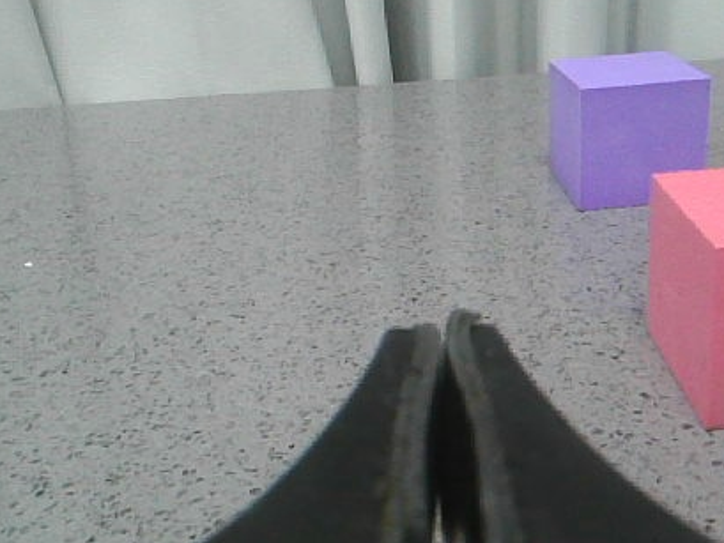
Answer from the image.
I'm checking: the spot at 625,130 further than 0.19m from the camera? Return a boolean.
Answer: True
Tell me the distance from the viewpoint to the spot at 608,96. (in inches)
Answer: Approx. 14.8in
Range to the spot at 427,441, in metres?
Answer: Approx. 0.094m
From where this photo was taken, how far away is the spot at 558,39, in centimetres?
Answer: Approx. 64.6cm
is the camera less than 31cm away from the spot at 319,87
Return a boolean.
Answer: False
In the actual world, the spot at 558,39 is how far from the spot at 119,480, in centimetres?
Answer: Approx. 50.0cm
